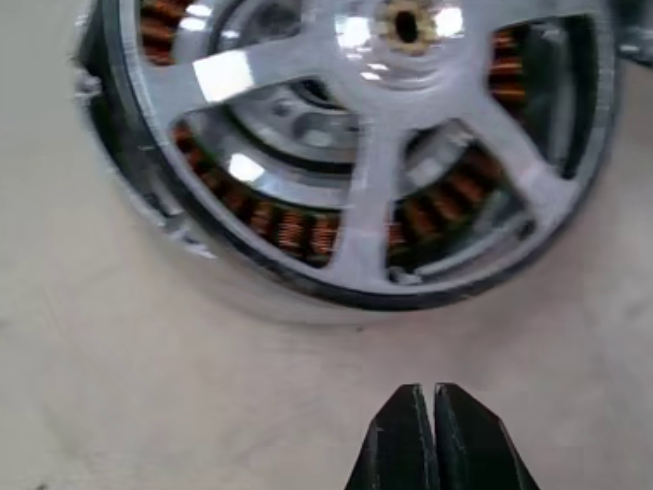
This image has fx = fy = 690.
Determine the distance from the spoked rotor @ (380, 58) to point (492, 149).
[A] 0.006 m [B] 0.003 m [C] 0.023 m [D] 0.012 m
[C] 0.023 m

What is the distance between the camera and the spoked rotor @ (380, 58)?
[A] 0.105 m [B] 0.025 m [C] 0.051 m
[A] 0.105 m

How far away does point (475, 201) sit from the point where this was shot?
[A] 0.117 m [B] 0.058 m
[A] 0.117 m

How far away from the viewer does point (187, 283) sit?
[A] 0.255 m [B] 0.138 m [C] 0.075 m [D] 0.041 m
[B] 0.138 m

Camera-to-point (570, 142) range?
[A] 0.069 m [B] 0.041 m [C] 0.117 m
[C] 0.117 m

Looking at this photo, what's the depth of point (492, 149)?
[A] 0.162 m [B] 0.110 m [C] 0.241 m
[B] 0.110 m

Depth-wise, which is further back, point (442, 303) or point (184, 380)?
[A] point (184, 380) [B] point (442, 303)
[A] point (184, 380)

Need depth of point (310, 177) from the camera.
[A] 0.070 m [B] 0.041 m [C] 0.117 m [D] 0.197 m
[C] 0.117 m

